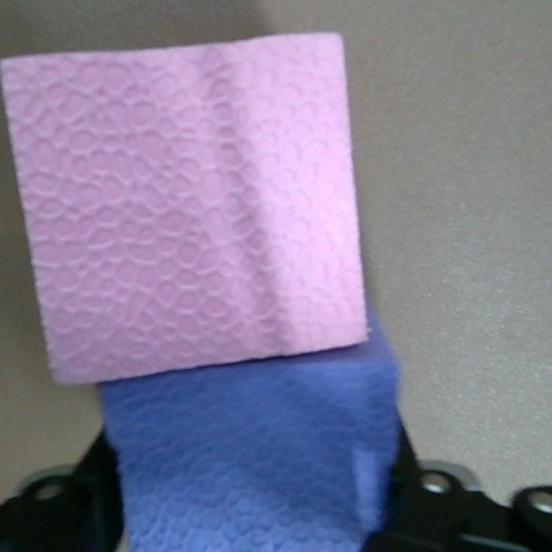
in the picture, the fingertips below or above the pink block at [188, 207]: below
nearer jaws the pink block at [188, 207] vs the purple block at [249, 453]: purple block
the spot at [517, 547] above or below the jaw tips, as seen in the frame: below
